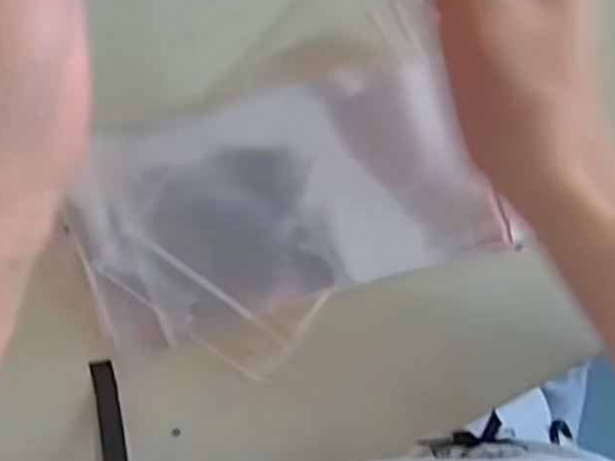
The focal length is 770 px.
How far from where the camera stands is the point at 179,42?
0.337 meters

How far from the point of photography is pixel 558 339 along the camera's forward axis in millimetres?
339

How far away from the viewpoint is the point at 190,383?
347mm

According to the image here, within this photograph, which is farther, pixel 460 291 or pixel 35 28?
pixel 460 291

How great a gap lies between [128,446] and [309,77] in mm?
185

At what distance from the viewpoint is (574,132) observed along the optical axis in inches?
9.11

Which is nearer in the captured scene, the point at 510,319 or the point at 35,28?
the point at 35,28

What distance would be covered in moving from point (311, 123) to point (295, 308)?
8.6 centimetres

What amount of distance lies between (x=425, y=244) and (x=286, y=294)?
7.0 centimetres

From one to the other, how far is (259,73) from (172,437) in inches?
6.66

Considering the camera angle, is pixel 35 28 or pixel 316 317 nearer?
pixel 35 28

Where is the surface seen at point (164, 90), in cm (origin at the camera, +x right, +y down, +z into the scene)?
(-6.3, -6.2, 33.9)

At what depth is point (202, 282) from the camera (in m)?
0.350

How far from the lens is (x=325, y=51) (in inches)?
13.83

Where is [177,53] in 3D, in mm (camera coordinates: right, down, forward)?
(-57, -77, 338)

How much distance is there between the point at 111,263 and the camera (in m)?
0.336

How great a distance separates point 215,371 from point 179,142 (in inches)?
4.12

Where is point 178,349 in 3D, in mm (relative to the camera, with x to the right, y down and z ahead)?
(-58, 54, 344)

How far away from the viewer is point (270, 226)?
35.7cm

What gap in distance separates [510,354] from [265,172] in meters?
0.140

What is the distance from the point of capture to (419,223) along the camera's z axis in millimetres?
359
